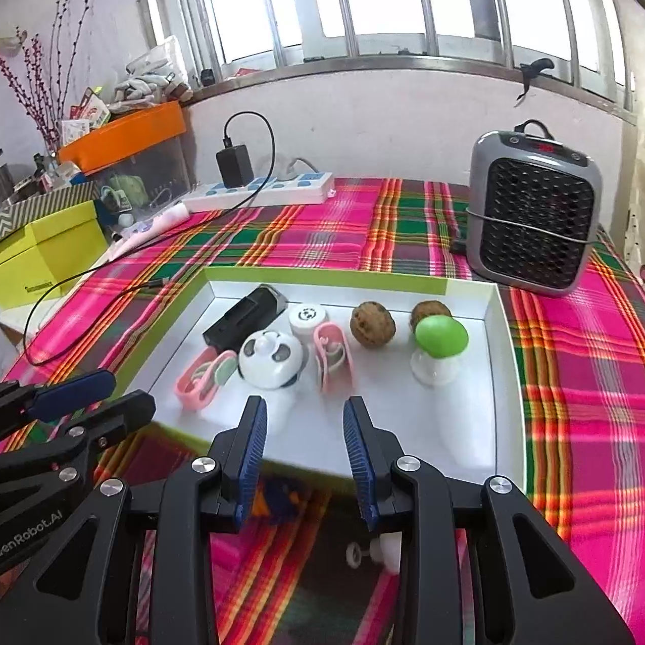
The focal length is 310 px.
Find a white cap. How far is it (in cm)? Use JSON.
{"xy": [305, 317], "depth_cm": 21.6}
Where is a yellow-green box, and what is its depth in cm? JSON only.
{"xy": [64, 242], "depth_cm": 36.7}
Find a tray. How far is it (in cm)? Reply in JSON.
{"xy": [465, 427], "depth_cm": 15.6}
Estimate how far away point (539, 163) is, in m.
0.151
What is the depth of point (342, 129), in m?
0.483
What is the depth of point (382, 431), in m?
0.095
